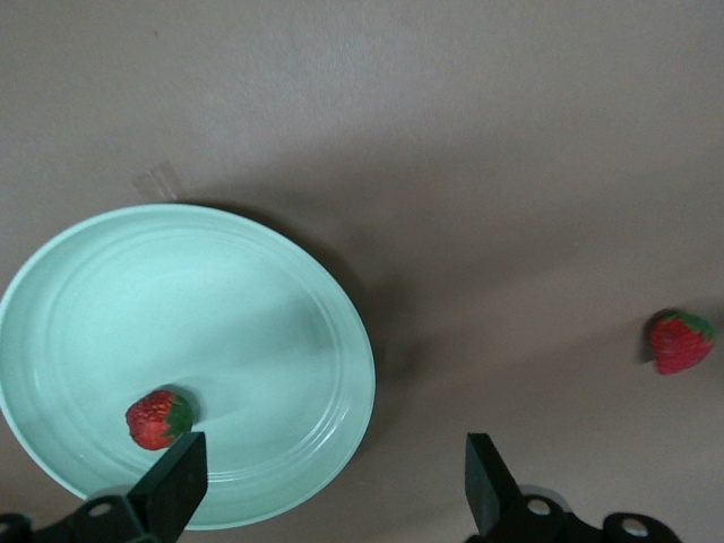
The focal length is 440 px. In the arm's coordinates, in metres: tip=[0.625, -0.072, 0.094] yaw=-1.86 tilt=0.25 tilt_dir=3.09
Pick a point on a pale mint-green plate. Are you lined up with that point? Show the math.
Pale mint-green plate: at (192, 299)
Going straight down, the gripper lands at: (337, 336)
Error right in the image ≈ -0.079 m
Error up in the image ≈ 0.023 m
Image right, in the arm's axes = (cos(yaw), sin(yaw)) = (cos(-1.86), sin(-1.86)) = (-0.285, -0.958)
Image up, in the arm's axes = (-sin(yaw), cos(yaw)) = (0.958, -0.285)
Move = error right · image right + error up · image up = -0.079 · (-0.285, -0.958) + 0.023 · (0.958, -0.285) = (0.045, 0.069) m
New position = tip + move = (0.625, -0.072) + (0.045, 0.069) = (0.670, -0.003) m
Length of the move = √(0.045² + 0.069²) = 0.082 m
Lined up (within 0.02 m)? 0.082 ≥ 0.02, so no
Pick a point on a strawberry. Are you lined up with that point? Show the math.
Strawberry: at (162, 415)
Going straight down, the gripper lands at: (337, 336)
Error right in the image ≈ -0.097 m
Error up in the image ≈ -0.034 m
Image right, in the arm's axes = (cos(yaw), sin(yaw)) = (cos(-1.86), sin(-1.86)) = (-0.285, -0.958)
Image up, in the arm's axes = (-sin(yaw), cos(yaw)) = (0.958, -0.285)
Move = error right · image right + error up · image up = -0.097 · (-0.285, -0.958) + (-0.034) · (0.958, -0.285) = (-0.005, 0.103) m
New position = tip + move = (0.625, -0.072) + (-0.005, 0.103) = (0.620, 0.031) m
Length of the move = √((-0.005)² + 0.103²) = 0.103 m
Lined up (within 0.02 m)? 0.103 ≥ 0.02, so no
